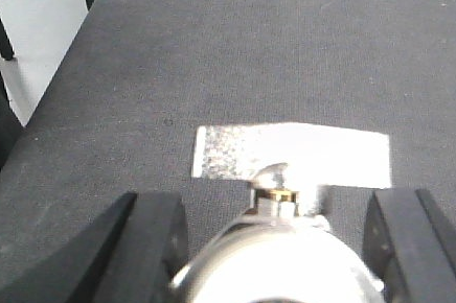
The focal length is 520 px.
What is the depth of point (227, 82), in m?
0.53
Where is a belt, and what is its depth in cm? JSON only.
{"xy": [363, 5], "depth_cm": 63.9}
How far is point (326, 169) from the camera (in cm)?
12.1
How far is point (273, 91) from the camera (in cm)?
51.9
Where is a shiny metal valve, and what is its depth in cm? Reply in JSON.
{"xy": [279, 267], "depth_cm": 8.8}
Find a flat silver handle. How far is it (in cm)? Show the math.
Position in the image: (295, 154)
Endpoints: (291, 176), (294, 122)
Size in the image = √((294 - 291)² + (176 - 122)²) = 54 px
Actual size ≈ 1.3 cm
Depth = focal length × actual size / size in the image = 520 × 1.3 / 54 = 12.5 cm
